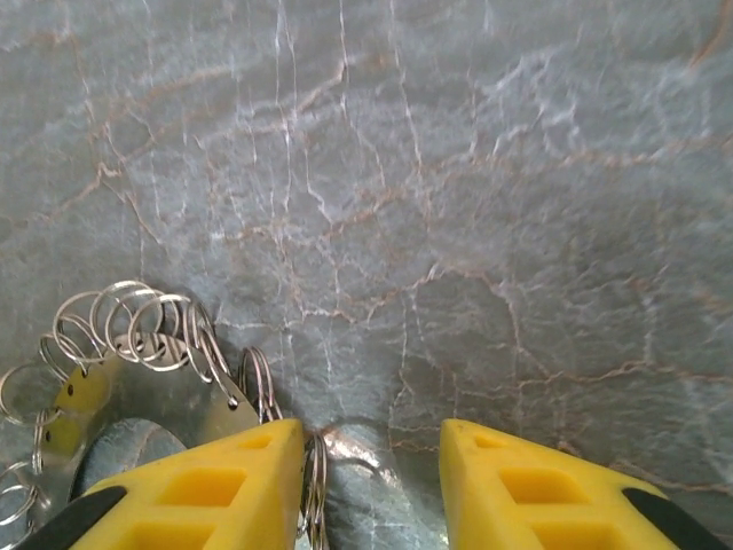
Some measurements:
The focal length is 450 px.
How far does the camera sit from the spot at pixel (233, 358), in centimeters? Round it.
13 cm
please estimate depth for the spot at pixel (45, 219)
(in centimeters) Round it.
18 cm
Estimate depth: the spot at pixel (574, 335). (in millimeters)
88 mm
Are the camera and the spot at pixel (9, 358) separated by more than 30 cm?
no
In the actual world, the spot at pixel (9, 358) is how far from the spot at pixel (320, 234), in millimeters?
167 mm
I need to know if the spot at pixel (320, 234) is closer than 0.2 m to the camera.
yes
